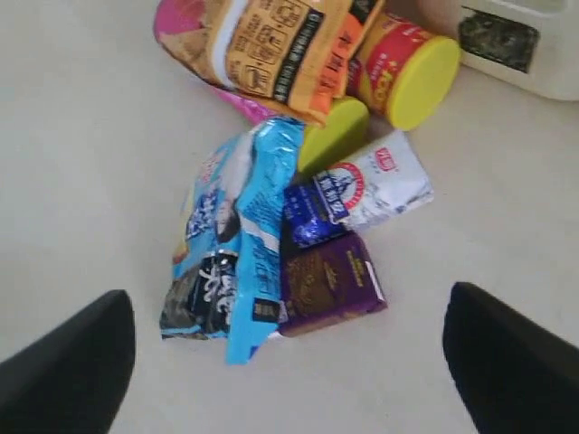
Query: What vertical correction in the tool frame aligns the tool tip with the yellow tube @ 398,78?
Result: 1.7 in up
Query: What distance separates the yellow tube @ 398,78 from the camera?
Result: 11.8 in
Query: How far must I translate sideways so my jaws align with the yellow tube @ 398,78?
Result: 3.0 in right
